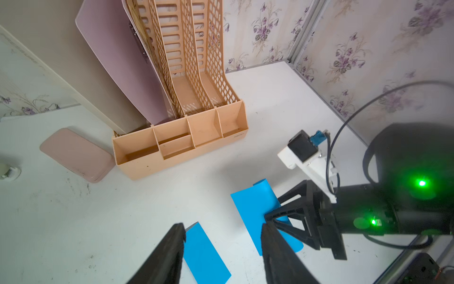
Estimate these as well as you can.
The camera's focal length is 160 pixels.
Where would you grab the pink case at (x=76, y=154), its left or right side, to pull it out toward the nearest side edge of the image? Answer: Left
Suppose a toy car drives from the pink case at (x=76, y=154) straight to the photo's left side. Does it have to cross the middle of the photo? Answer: No
